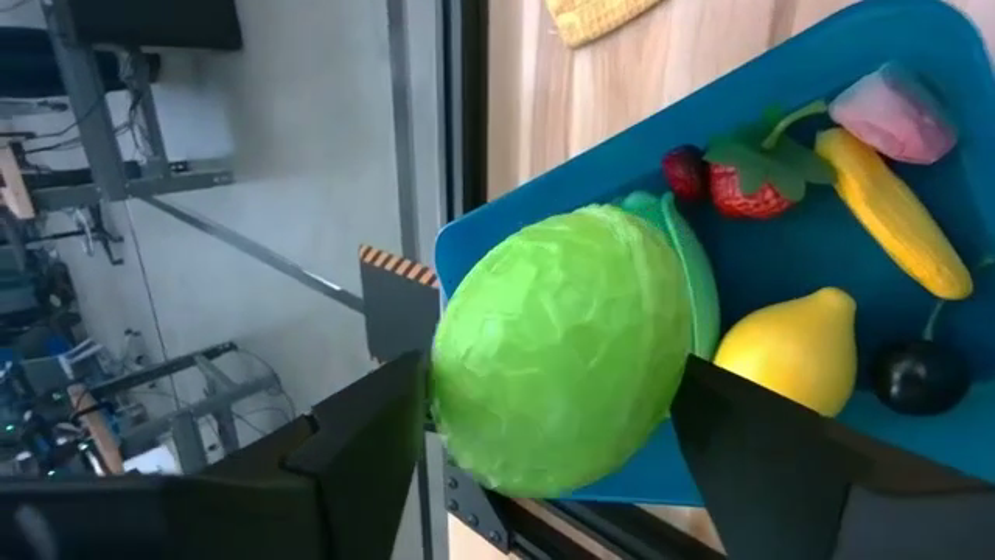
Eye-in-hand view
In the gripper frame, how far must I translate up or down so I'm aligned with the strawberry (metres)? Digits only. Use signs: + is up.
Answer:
+0.032
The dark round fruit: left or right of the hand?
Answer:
right
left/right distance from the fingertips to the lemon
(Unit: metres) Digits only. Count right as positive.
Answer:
+0.080
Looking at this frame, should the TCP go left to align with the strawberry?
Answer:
no
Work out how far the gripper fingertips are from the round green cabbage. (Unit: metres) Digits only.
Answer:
0.028
